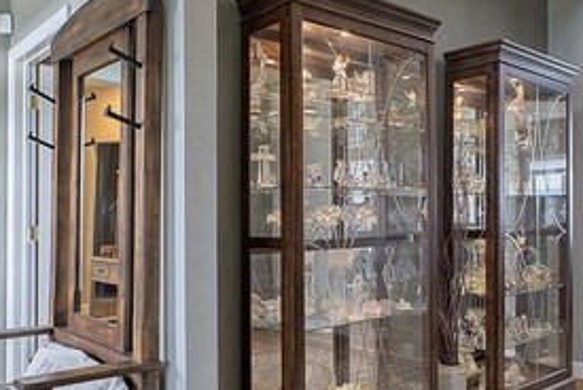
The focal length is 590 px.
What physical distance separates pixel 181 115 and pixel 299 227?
64 cm

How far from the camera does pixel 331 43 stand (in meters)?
2.56

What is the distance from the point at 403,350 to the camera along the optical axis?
2821 millimetres

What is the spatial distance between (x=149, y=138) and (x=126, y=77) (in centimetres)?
30

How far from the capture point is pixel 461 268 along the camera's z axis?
3323mm

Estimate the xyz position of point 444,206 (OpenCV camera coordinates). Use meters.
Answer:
(0.88, 0.07, 3.32)

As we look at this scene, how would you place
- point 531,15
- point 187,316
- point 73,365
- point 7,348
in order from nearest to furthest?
1. point 187,316
2. point 73,365
3. point 7,348
4. point 531,15

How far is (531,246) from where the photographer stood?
3548 millimetres

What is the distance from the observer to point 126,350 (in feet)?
7.07

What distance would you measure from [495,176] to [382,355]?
117cm

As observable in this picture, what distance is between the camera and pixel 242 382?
260 cm

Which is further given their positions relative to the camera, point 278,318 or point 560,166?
point 560,166

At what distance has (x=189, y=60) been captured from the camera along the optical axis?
202cm

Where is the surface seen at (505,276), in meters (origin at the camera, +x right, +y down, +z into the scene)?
(1.25, 0.47, 3.31)

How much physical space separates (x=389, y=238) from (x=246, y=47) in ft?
3.57

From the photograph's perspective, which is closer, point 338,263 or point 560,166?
point 338,263

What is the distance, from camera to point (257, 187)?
2.58 m

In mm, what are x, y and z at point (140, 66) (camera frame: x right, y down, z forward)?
(-521, -449, 2115)

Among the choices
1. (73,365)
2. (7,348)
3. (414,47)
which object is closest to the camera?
(73,365)

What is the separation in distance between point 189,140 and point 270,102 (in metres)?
0.65

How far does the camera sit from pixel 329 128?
2650 millimetres

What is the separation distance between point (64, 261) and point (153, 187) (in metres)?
0.90

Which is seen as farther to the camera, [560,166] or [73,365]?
[560,166]
